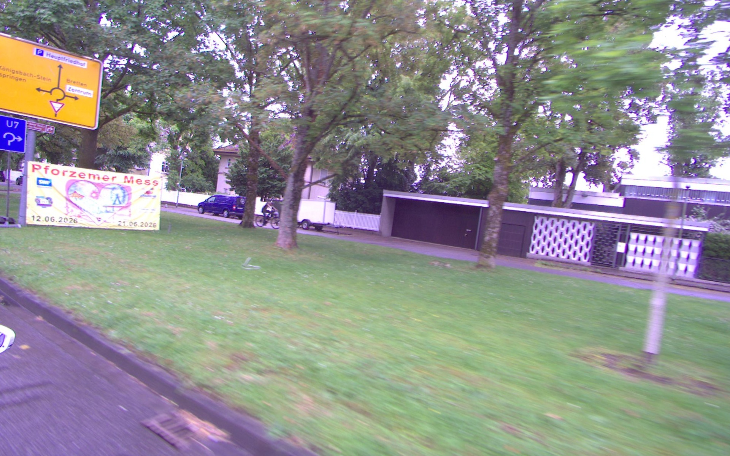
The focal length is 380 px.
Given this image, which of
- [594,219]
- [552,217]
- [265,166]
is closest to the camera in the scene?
[594,219]

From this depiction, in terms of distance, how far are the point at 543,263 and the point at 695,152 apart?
18.7 meters

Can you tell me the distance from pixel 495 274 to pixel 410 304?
18.7 feet

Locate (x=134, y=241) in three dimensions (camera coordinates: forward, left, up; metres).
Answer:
(9.76, 6.05, -0.08)

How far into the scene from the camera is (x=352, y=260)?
11431 mm

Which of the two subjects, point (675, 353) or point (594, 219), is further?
point (594, 219)

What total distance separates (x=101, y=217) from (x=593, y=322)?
13.7m

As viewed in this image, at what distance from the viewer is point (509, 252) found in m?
24.7

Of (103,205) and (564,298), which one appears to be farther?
(103,205)

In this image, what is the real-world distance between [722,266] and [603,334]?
20674 millimetres

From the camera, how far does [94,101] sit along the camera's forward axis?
1145 centimetres

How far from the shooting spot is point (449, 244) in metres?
28.3

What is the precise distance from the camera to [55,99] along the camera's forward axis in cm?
1099

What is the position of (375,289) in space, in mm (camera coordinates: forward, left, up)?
(7257, -180, -959)

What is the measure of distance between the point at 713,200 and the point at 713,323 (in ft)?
79.2

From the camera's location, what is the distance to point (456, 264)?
12.6m

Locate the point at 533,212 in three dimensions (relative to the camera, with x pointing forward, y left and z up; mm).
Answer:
(24024, -10684, 1551)

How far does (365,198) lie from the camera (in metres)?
29.5

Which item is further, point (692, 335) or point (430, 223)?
point (430, 223)

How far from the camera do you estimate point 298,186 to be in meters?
11.3

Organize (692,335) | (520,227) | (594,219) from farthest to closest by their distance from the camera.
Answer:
(520,227)
(594,219)
(692,335)

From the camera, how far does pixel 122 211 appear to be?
12.3 meters

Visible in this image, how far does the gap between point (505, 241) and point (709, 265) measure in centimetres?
1035
